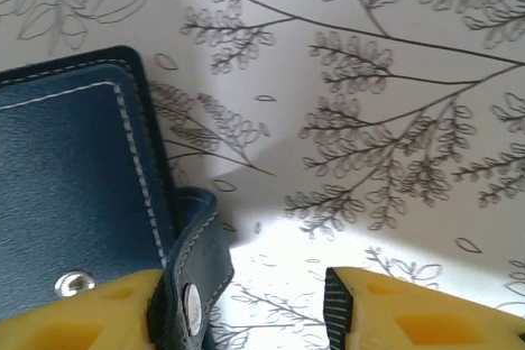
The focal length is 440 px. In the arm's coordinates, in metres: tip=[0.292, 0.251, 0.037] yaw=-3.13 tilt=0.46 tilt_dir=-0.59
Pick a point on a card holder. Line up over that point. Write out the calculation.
Card holder: pixel (25, 176)
Spot straight below the gripper: (284, 238)
Offset right in the image ≈ -0.050 m
Offset up in the image ≈ 0.023 m
Image right, in the arm's axes = (cos(yaw), sin(yaw)) = (cos(-3.13), sin(-3.13)) = (-1.000, -0.012)
Image up, in the arm's axes = (-sin(yaw), cos(yaw)) = (0.012, -1.000)
Move = offset right × image right + offset up × image up = -0.050 × (-1.000, -0.012) + 0.023 × (0.012, -1.000) = (0.050, -0.022) m
Goal = tip + move = (0.292, 0.251) + (0.050, -0.022) = (0.342, 0.229) m
Distance to move = √(0.050² + (-0.022)²) = 0.055 m
Lined up before the move (within 0.02 m)? 0.055 ≥ 0.02, so no
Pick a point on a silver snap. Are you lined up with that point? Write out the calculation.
Silver snap: pixel (73, 283)
Spot straight below the gripper: (284, 238)
Offset right in the image ≈ -0.043 m
Offset up in the image ≈ -0.006 m
Image right, in the arm's axes = (cos(yaw), sin(yaw)) = (cos(-3.13), sin(-3.13)) = (-1.000, -0.012)
Image up, in the arm's axes = (-sin(yaw), cos(yaw)) = (0.012, -1.000)
Move = offset right × image right + offset up × image up = -0.043 × (-1.000, -0.012) + (-0.006) × (0.012, -1.000) = (0.043, 0.007) m
Goal = tip + move = (0.292, 0.251) + (0.043, 0.007) = (0.335, 0.258) m
Distance to move = √(0.043² + 0.007²) = 0.044 m
Lined up (within 0.02 m)? 0.044 ≥ 0.02, so no
